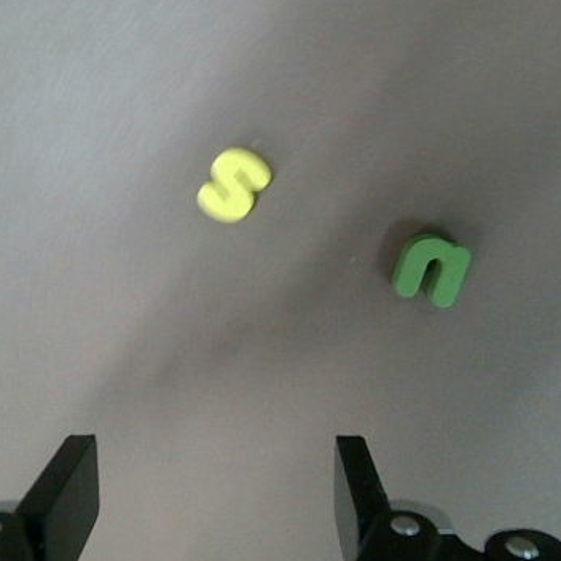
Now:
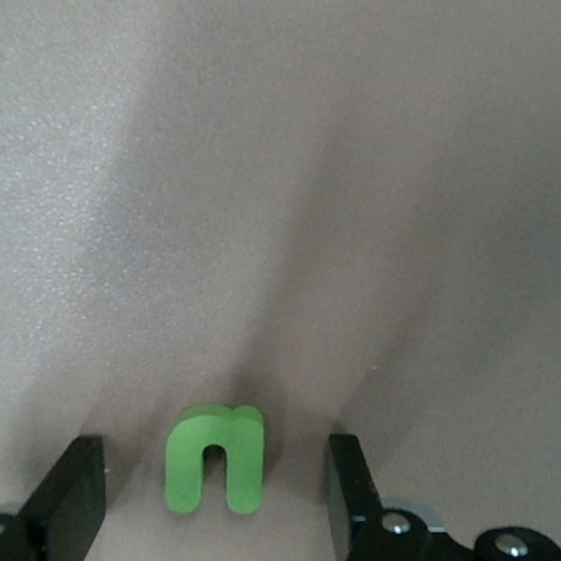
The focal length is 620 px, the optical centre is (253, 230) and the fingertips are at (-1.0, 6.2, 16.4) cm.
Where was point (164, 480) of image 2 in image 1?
[399, 274]
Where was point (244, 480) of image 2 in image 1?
[447, 287]
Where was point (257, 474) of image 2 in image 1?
[457, 284]
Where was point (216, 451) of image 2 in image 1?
[437, 264]
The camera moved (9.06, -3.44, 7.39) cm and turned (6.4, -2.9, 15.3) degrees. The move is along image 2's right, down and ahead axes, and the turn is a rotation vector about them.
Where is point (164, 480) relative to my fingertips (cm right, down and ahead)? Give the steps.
Match in image 1: (399, 274)
Lens distortion: small
Corrected for the turn = (399, 274) rotated by (-6.4, 2.9, -15.3) degrees = (450, 299)
Shift in x = 450 − 164 = 286 px
Pixels from centre = 450 − 253 = 197 px
Depth = (focal length × move right − pixels from centre × move ahead) ÷ shift = (620 × 9.06 − 197 × 7.39) ÷ 286 = (5617.2 − 1455.83) ÷ 286 = 4161.37 ÷ 286 = 14.6 cm
Right of the camera = (x − centre x) × depth ÷ focal length = (164 − 253) × 14.6 ÷ 620 = -2.1 cm
Down from the camera = (y − centre y) × depth ÷ focal length = (480 − 230) × 14.6 ÷ 620 = 5.9 cm
Offset = (right, down, depth) − fingertips = (-2.1, 5.9, 14.6) − (-1.0, 6.2, 16.4) = (-1.1, -0.3, -1.8) cm
Between the fingers? yes
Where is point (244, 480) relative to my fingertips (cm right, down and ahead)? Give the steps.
Match in image 1: (447, 287)
Lens distortion: small
Corrected for the turn = (447, 287) rotated by (-6.4, 2.9, -15.3) degrees = (502, 299)
Shift in x = 502 − 244 = 258 px
Pixels from centre = 502 − 253 = 249 px
Depth = (focal length × move right − pixels from centre × move ahead) ÷ shift = (620 × 9.06 − 249 × 7.39) ÷ 258 = (5617.2 − 1840.11) ÷ 258 = 3777.09 ÷ 258 = 14.6 cm
Right of the camera = (x − centre x) × depth ÷ focal length = (244 − 253) × 14.6 ÷ 620 = -0.2 cm
Down from the camera = (y − centre y) × depth ÷ focal length = (480 − 230) × 14.6 ÷ 620 = 5.9 cm
Offset = (right, down, depth) − fingertips = (-0.2, 5.9, 14.6) − (-1.0, 6.2, 16.4) = (0.8, -0.3, -1.8) cm
Between the fingers? yes
